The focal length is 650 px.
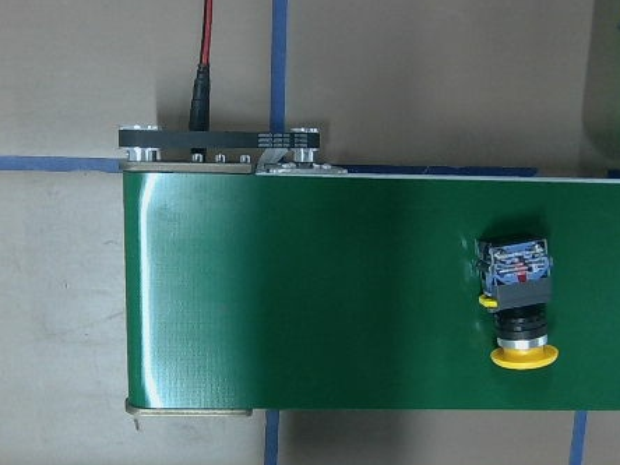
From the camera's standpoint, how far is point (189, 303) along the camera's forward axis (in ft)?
1.31

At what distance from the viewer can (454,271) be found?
0.41 meters

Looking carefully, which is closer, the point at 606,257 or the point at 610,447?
the point at 606,257

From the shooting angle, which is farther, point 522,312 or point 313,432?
point 313,432

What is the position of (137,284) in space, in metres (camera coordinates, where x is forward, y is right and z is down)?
(0.395, -0.107, 0.032)

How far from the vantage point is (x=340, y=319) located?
1.336 feet

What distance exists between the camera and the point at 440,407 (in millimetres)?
419

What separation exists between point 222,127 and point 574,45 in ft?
0.83

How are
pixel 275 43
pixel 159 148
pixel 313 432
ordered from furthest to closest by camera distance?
pixel 313 432 > pixel 275 43 > pixel 159 148

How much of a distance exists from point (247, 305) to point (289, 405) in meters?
0.07

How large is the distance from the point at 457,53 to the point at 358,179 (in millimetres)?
133

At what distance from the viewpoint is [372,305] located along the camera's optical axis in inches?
16.06

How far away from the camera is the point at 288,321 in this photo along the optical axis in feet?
1.33

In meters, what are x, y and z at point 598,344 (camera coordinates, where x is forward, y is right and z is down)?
(0.423, 0.186, 0.072)

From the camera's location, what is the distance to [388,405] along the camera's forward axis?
0.42 metres

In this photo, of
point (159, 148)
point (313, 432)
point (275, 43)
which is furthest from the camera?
point (313, 432)

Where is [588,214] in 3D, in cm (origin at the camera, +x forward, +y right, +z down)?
(41.1, 17.3, -1.1)

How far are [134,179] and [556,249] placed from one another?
0.866 feet

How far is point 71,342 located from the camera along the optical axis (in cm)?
47.1

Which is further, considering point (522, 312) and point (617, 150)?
point (617, 150)

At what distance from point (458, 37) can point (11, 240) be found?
0.35 m

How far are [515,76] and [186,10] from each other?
23.2 centimetres

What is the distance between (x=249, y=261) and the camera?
0.40 metres
